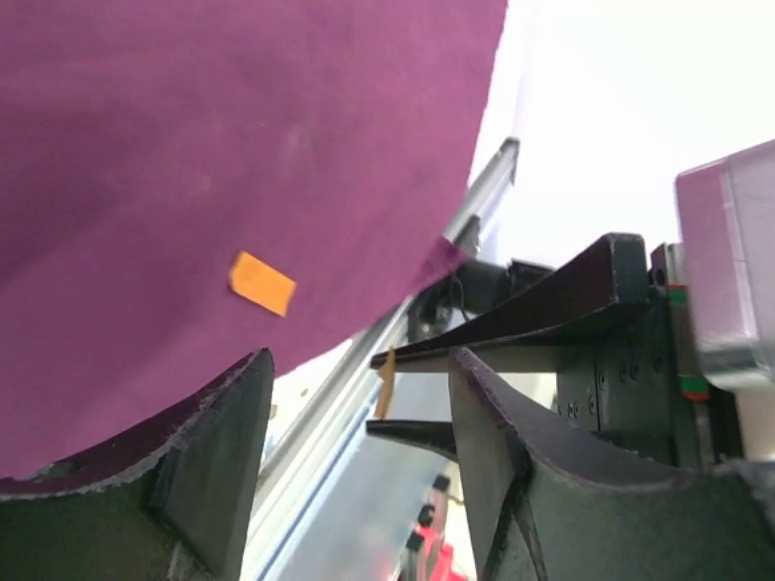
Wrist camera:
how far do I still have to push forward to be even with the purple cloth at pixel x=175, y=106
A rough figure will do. 9 centimeters
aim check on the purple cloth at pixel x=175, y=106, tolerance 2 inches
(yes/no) No
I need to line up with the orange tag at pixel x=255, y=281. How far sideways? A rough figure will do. Left by 6 centimeters
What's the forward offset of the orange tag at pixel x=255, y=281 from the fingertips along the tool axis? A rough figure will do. 9 centimeters
